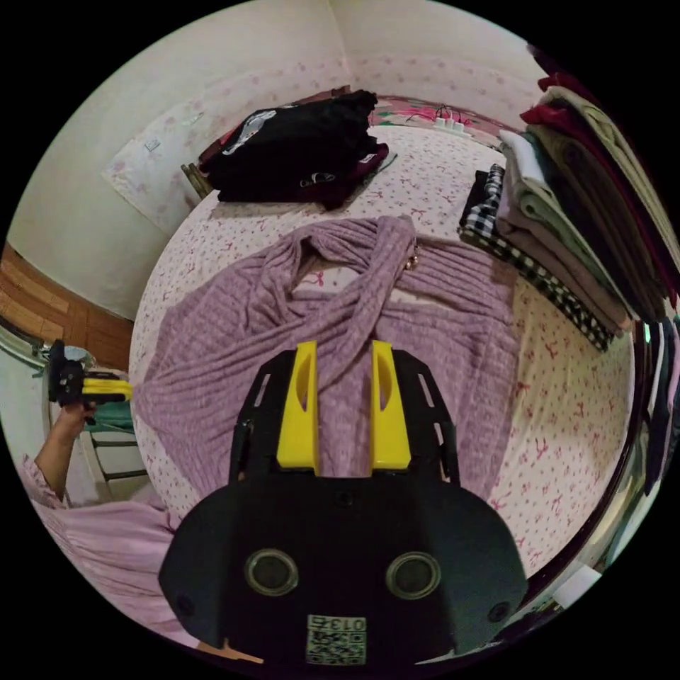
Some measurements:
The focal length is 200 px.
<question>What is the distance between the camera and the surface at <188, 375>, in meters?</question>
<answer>The camera is 0.243 meters from the surface at <188, 375>.</answer>
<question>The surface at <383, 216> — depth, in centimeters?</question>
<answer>Its depth is about 25.8 centimeters.</answer>
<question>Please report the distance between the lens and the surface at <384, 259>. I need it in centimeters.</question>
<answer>Approximately 23.9 centimeters.</answer>
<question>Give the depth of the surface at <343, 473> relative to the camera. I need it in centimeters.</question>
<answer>19.3 centimeters from the camera.</answer>
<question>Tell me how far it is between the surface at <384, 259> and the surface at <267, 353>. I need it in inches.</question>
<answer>Around 7.6 inches.</answer>
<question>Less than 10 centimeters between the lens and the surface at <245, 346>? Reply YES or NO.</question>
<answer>NO</answer>
